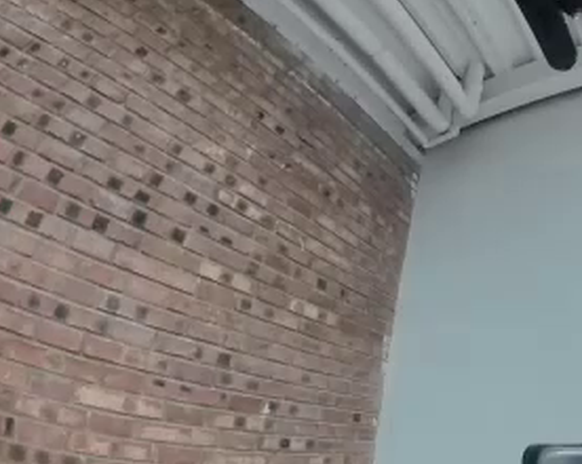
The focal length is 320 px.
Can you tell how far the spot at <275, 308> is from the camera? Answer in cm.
109.2 cm, roughly.
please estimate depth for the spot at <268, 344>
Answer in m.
Looks like 1.038 m.
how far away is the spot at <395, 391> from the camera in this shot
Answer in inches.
45.9 in, roughly.
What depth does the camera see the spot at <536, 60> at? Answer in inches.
About 51.8 in.
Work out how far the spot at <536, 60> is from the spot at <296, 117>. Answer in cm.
Roughly 123.8 cm.
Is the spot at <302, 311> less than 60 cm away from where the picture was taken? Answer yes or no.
No
